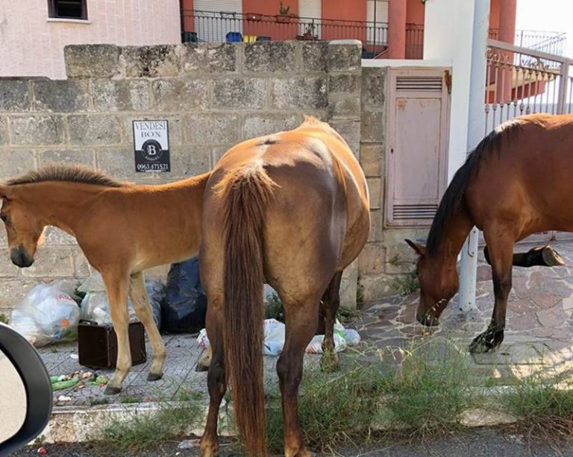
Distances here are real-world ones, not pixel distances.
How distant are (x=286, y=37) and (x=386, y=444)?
67.2 ft

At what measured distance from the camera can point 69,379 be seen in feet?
11.6

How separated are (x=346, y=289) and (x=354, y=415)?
211cm

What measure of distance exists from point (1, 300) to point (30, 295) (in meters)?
0.95

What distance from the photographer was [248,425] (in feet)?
7.40

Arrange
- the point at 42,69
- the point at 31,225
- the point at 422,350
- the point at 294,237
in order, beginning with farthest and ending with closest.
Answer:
the point at 42,69
the point at 422,350
the point at 31,225
the point at 294,237

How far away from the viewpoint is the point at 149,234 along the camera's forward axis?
3.18 meters

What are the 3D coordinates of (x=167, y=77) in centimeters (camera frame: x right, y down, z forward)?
(-115, -145, 475)

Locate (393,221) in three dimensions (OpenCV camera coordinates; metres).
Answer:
(1.12, -0.08, 5.14)

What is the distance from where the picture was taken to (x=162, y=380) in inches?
138

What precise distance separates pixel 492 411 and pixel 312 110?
3086 mm

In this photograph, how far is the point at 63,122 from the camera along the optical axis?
4.80 meters

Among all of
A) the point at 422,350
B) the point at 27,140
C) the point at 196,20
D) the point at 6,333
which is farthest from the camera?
the point at 196,20

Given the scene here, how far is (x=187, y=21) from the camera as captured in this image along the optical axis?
19.6 meters

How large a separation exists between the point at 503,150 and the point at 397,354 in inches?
67.8

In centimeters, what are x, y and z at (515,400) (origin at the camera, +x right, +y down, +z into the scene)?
(138, 104, 297)

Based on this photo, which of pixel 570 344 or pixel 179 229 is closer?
pixel 179 229

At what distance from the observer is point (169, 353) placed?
160 inches

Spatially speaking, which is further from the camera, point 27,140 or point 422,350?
point 27,140

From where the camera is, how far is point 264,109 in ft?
15.8

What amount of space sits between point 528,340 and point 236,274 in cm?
294

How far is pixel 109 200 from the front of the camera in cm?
316
